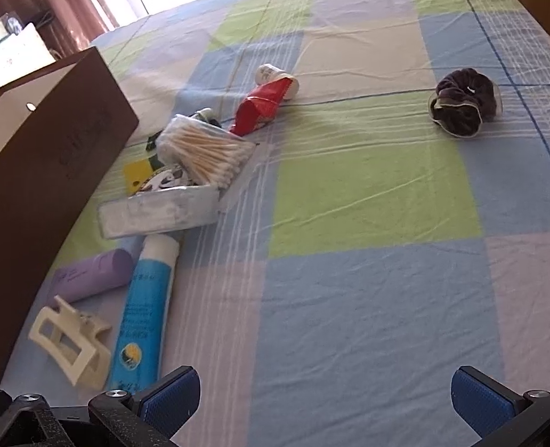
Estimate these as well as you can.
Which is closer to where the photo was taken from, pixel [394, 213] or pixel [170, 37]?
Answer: pixel [394, 213]
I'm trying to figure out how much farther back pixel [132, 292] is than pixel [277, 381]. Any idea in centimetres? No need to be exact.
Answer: around 5 centimeters
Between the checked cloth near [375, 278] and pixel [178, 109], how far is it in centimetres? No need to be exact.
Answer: around 32 centimeters
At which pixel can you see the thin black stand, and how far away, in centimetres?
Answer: not in the image
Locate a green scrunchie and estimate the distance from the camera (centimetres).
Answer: not visible
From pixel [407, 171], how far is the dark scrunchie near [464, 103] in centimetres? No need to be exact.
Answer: around 7 centimeters
